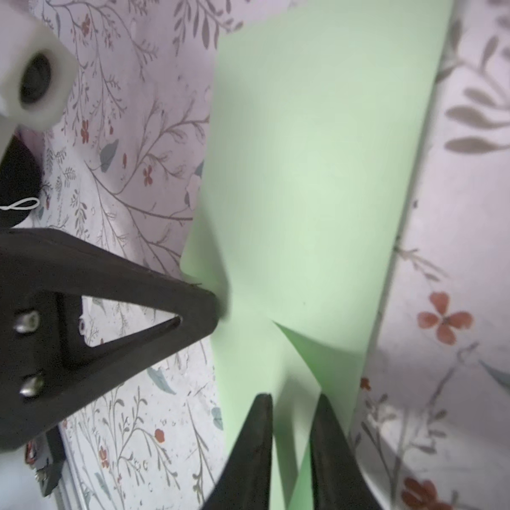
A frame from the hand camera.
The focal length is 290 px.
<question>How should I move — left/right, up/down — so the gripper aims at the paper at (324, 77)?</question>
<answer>right 0.5 inches; up 3.6 inches</answer>
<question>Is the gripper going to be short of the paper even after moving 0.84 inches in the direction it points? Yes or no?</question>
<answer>yes</answer>
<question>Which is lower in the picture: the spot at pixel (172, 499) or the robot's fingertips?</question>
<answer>the spot at pixel (172, 499)</answer>
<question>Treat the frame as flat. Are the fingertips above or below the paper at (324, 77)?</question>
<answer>below</answer>
